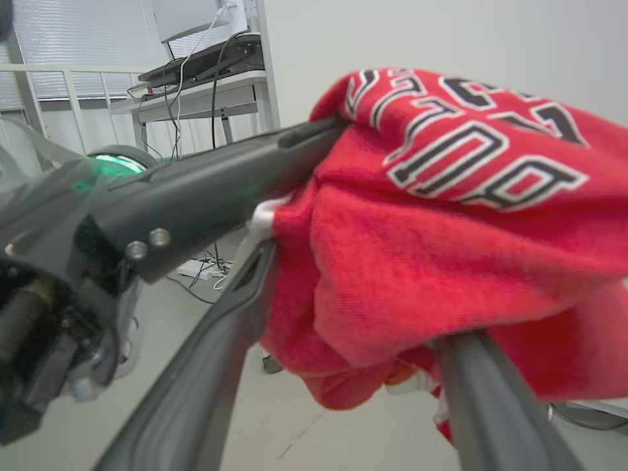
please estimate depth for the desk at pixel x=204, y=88 1.041 m.
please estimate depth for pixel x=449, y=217 0.064 m.
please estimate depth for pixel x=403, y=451 0.606 m.
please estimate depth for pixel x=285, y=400 0.775 m.
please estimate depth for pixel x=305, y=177 0.094 m.
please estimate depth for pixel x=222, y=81 0.991 m.
